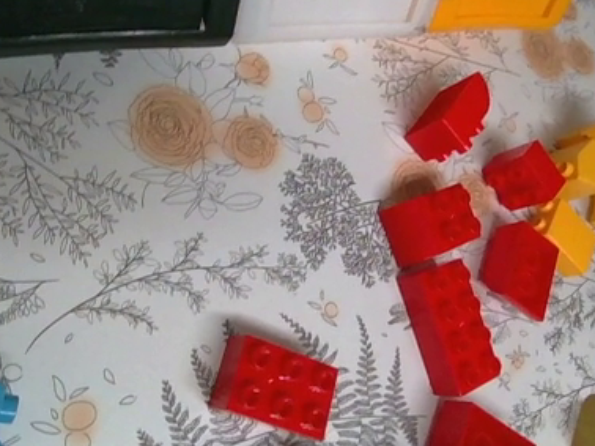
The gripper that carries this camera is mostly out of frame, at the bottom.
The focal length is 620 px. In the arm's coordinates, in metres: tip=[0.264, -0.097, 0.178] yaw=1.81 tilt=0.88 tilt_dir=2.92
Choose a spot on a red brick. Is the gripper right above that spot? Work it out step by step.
Red brick: at (276, 385)
Spot straight below the gripper: (63, 408)
Gap right in the image ~ 0.082 m
Gap up in the image ~ 0.008 m
Image right, in the arm's axes = (cos(yaw), sin(yaw)) = (cos(1.81), sin(1.81)) = (-0.237, 0.972)
Image up, in the arm's axes = (-sin(yaw), cos(yaw)) = (-0.972, -0.237)
Move = gap right * image right + gap up * image up = 0.082 * (-0.237, 0.972) + 0.008 * (-0.972, -0.237) = (-0.027, 0.078) m
New position = tip + move = (0.264, -0.097) + (-0.027, 0.078) = (0.237, -0.019) m
Length of the move = sqrt((-0.027)**2 + 0.078**2) = 0.083 m
Lined up (within 0.02 m)? 0.083 >= 0.02, so no
